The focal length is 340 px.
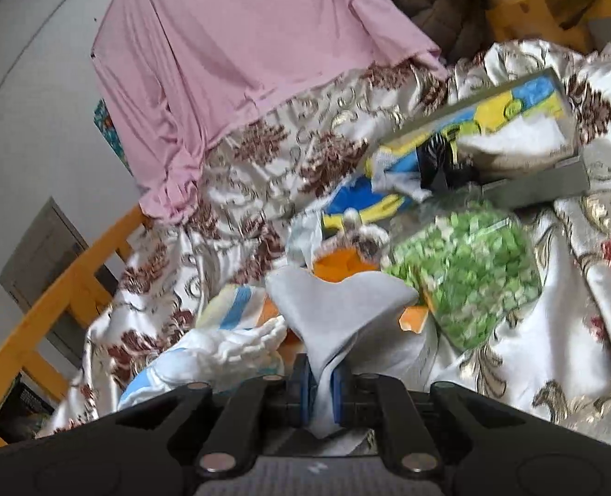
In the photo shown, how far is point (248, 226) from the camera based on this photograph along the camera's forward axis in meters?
0.678

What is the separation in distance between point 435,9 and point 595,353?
2.842ft

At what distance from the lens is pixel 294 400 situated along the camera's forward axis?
89mm

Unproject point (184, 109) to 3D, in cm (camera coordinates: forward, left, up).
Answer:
(112.6, 43.8, 50.7)

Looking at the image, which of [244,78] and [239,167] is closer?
[239,167]

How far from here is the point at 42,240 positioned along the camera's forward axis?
1.504 meters

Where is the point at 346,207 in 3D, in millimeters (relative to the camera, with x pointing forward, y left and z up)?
(521, -62, 62)

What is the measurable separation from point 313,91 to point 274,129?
0.150 metres

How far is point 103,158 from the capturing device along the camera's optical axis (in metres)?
1.324

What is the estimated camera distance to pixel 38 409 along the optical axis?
1317 mm

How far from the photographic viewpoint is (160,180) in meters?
1.200

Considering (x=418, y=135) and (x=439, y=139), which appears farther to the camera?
(x=418, y=135)

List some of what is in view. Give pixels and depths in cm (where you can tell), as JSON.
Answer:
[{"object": "grey cloth", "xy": [338, 315], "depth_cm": 13.5}, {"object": "orange box", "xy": [343, 268]}]

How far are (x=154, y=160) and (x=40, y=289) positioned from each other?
4.102 feet

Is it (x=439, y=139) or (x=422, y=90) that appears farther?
(x=422, y=90)

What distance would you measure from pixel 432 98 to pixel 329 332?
73.1 cm

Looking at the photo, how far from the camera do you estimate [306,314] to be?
0.452 feet

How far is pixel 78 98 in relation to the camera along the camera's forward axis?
119.1cm
